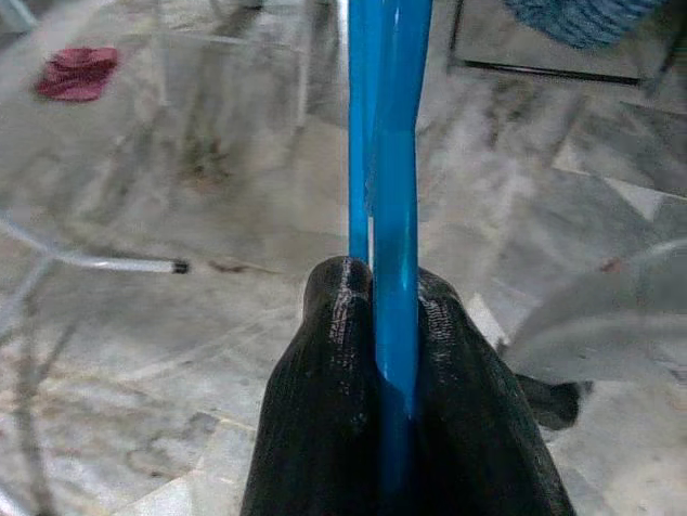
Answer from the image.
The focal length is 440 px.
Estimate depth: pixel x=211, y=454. Close to 0.762 m.
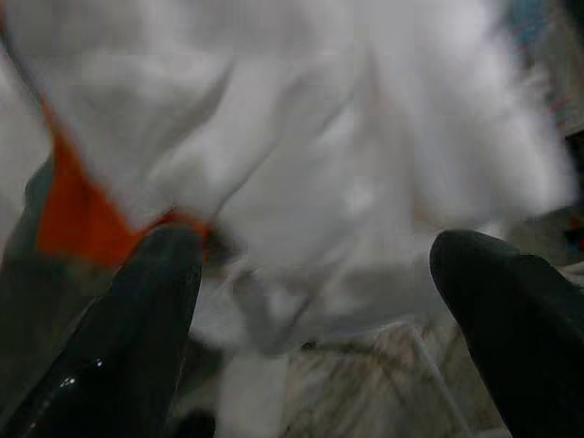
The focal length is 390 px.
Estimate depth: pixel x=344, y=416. Close to 0.881 m.
